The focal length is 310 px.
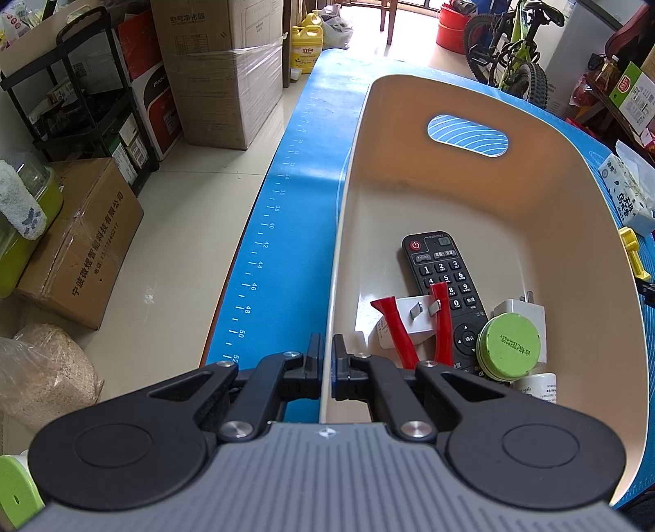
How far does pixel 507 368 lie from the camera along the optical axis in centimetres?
16.6

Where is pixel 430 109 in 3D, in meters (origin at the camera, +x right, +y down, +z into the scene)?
(0.083, -0.131, 0.218)

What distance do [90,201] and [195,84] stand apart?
0.44 meters

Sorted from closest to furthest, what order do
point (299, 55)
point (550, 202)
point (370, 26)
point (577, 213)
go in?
point (577, 213) → point (550, 202) → point (299, 55) → point (370, 26)

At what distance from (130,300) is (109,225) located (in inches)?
7.90

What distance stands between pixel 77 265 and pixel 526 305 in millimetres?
790

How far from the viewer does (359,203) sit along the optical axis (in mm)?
267

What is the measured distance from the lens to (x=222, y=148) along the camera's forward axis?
3.042 feet

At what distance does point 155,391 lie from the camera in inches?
2.66

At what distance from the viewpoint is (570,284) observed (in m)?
0.19

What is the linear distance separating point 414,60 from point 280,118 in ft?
3.33

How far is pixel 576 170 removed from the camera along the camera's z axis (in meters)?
0.19

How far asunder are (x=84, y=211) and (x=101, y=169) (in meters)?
0.12

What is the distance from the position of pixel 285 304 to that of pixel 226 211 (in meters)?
0.66

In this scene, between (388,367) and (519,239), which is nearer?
(388,367)

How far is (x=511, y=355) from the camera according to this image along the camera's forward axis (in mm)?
170

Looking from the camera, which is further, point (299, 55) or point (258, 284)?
point (299, 55)

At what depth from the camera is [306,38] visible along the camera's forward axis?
3.380ft

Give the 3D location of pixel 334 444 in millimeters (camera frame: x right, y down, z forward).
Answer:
(1, 36, 55)

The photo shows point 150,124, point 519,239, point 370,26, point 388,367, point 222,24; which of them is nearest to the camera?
point 388,367

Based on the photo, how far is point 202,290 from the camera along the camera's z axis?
2.247 ft

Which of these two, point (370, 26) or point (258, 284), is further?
point (370, 26)

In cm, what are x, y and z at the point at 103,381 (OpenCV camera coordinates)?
(-54.5, 27.4, 54.9)
